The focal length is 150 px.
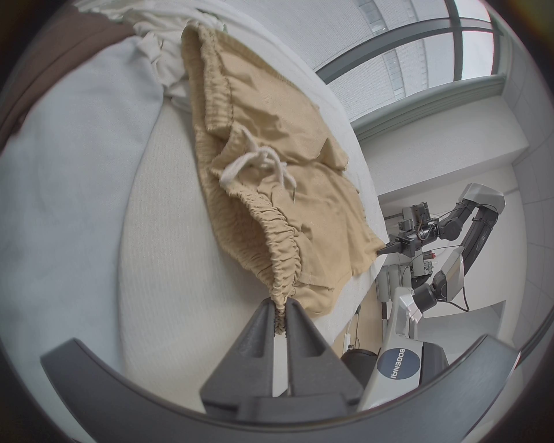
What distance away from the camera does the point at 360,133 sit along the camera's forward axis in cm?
151.0

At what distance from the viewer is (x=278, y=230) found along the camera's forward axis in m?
0.09

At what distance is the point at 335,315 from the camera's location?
0.22 meters

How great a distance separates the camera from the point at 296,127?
0.23 metres

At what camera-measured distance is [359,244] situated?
0.32 m

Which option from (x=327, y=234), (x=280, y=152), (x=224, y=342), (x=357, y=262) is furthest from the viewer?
(x=357, y=262)

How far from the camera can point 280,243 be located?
92mm

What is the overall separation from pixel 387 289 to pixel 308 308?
2.66 m

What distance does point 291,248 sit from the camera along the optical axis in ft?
0.31

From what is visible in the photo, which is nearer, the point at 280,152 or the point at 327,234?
the point at 280,152

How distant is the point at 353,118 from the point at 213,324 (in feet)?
6.77

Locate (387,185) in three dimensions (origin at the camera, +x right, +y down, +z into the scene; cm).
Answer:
(142.1, -46.8, 161.8)

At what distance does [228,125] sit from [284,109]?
6.91 inches

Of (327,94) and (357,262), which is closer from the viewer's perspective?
(357,262)

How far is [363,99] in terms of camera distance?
113.6cm

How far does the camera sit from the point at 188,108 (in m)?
0.11

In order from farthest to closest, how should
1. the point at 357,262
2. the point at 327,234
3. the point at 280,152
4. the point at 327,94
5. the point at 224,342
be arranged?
the point at 327,94, the point at 357,262, the point at 327,234, the point at 280,152, the point at 224,342

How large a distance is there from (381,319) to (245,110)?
10.308ft

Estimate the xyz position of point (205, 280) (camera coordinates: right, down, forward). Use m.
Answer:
(-0.054, 0.045, 0.103)

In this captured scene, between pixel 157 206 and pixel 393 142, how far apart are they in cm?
232.1

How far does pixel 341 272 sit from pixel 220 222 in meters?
0.23

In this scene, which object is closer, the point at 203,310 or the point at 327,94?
the point at 203,310

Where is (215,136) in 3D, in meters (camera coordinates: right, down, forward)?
(-0.058, -0.081, 0.125)
